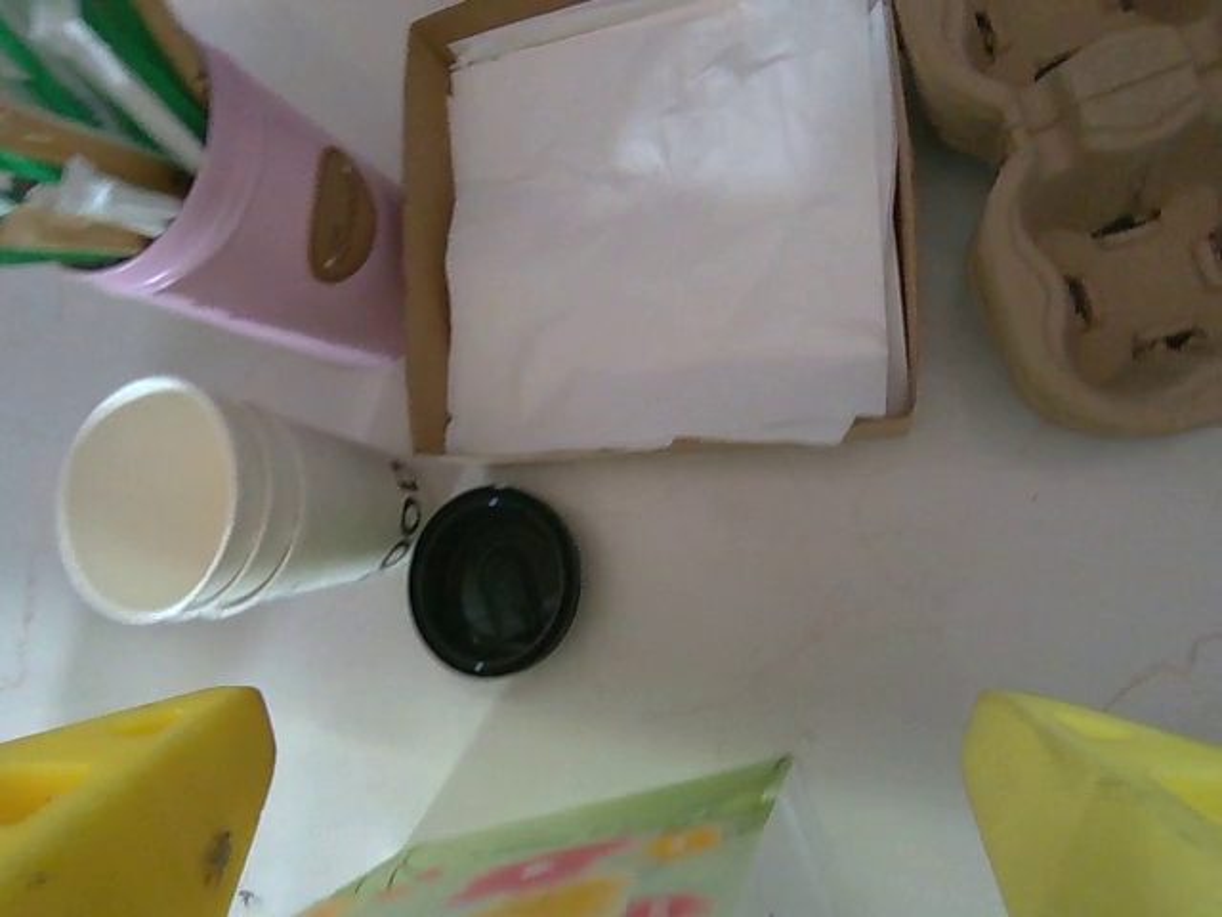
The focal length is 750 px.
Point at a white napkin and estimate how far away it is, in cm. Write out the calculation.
Location: (669, 234)
Edge pixels: (453, 227), (888, 227)
Span in pixels = 888 − 453 = 435 px
Real span ≈ 20.2 cm
Distance from the camera = focal length × real span / span in pixels = 750 × 20.2 / 435 = 34.8 cm
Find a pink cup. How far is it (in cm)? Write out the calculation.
Location: (281, 249)
Edge pixels: (233, 330), (335, 142)
Span in pixels = √((335 − 233)² + (330 − 142)²) = 214 px
Real span ≈ 9.3 cm
Distance from the camera = focal length × real span / span in pixels = 750 × 9.3 / 214 = 32.6 cm
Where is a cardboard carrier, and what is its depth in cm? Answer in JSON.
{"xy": [1093, 96], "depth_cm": 23.6}
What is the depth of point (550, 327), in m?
0.35
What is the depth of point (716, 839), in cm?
24.1
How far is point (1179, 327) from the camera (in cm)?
25.5
